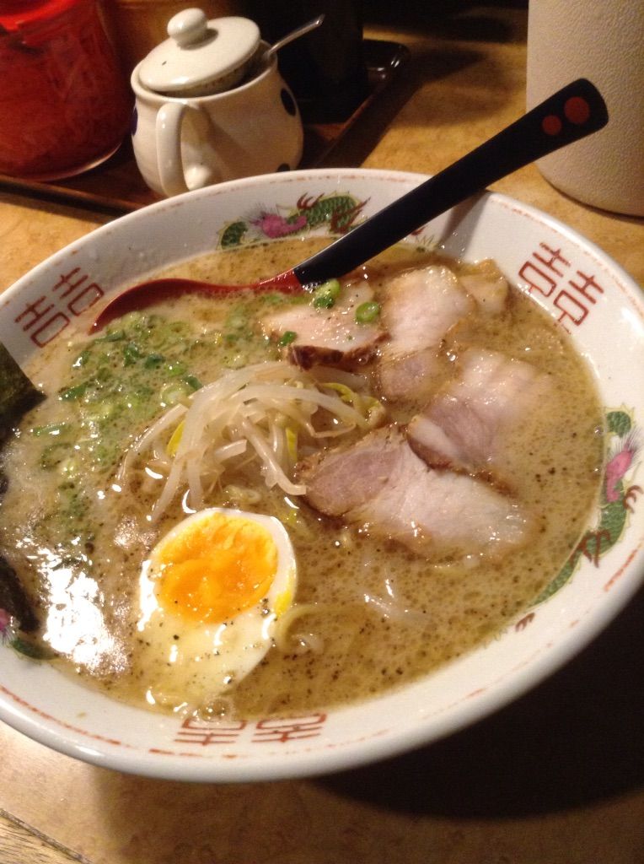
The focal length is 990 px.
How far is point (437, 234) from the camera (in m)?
0.377
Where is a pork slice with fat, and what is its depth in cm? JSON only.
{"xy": [413, 500], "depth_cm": 31.0}
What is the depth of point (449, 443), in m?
0.317
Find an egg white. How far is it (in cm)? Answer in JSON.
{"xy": [207, 645], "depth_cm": 29.4}
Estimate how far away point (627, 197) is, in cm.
38.7
